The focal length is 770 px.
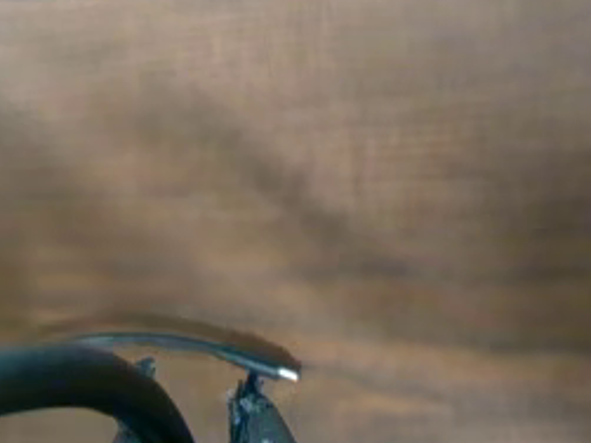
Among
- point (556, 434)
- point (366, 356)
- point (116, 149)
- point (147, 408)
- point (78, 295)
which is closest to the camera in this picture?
point (147, 408)

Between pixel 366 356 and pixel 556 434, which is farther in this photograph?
pixel 366 356

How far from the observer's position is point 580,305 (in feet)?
0.929

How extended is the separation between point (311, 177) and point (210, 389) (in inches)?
3.75

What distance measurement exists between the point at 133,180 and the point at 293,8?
10.9cm

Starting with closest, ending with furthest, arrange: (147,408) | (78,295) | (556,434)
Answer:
(147,408) < (556,434) < (78,295)

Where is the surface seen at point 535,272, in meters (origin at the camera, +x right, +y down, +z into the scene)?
(0.084, 0.018, 0.290)

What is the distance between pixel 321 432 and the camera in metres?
0.281

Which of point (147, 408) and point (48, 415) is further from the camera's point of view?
point (48, 415)

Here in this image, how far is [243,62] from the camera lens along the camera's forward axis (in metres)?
0.349

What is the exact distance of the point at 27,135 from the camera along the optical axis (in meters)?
0.358

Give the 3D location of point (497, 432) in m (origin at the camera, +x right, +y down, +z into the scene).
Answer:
(0.066, 0.071, 0.272)

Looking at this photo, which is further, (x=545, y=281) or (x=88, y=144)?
(x=88, y=144)

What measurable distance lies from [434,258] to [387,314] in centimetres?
2.8

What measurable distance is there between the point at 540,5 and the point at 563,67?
31mm

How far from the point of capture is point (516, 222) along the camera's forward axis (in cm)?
29.8

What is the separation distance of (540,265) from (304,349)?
0.090 meters

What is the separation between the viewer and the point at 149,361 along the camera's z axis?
30.2 centimetres

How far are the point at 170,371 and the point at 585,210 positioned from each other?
166 mm

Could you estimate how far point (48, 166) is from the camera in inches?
13.71

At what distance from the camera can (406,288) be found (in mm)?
296

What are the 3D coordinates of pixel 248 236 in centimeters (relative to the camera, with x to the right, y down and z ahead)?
(-2.0, 0.6, 31.6)

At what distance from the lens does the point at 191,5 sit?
0.368 meters
